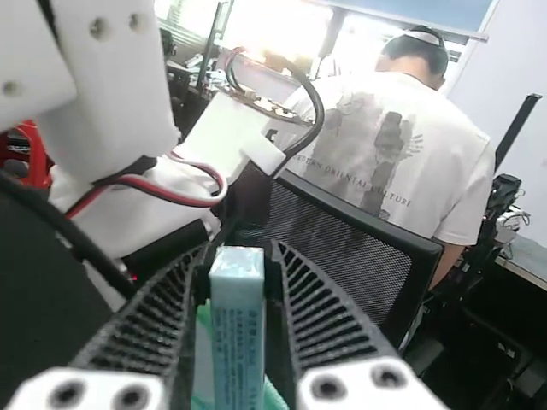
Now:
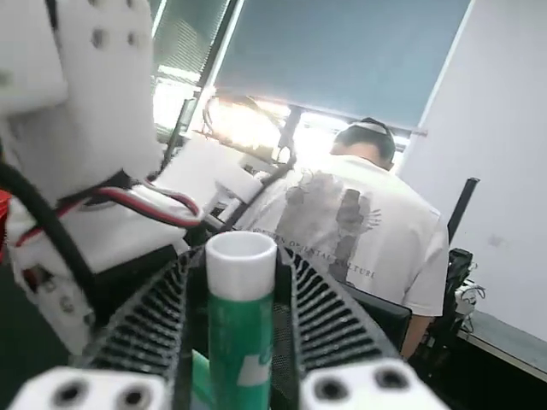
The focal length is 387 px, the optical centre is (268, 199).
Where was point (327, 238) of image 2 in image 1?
[364, 164]
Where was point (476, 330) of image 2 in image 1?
[516, 256]
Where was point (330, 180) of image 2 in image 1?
[371, 101]
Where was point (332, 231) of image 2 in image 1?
[369, 156]
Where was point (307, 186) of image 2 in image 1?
[346, 107]
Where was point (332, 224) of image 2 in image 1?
[370, 149]
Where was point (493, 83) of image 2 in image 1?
out of view
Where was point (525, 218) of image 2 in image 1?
out of view
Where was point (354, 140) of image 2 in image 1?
[402, 52]
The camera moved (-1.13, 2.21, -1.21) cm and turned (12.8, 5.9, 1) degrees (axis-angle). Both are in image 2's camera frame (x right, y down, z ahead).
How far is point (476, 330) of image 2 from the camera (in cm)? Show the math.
Same point in image 1: (516, 256)
Lens distortion: small
Corrected for the turn = (516, 256) rotated by (-12.8, -5.9, -1) degrees = (477, 338)
Parallax in y = 338 - 330 = 8 px, too small to triangulate
Depth ≈ 134.1 cm
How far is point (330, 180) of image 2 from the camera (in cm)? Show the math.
Same point in image 1: (371, 101)
Lens distortion: small
Corrected for the turn = (371, 101) rotated by (-12.8, -5.9, -1) degrees = (326, 189)
Parallax in y = 189 - 180 = 9 px, too small to triangulate
Depth ≈ 84.3 cm
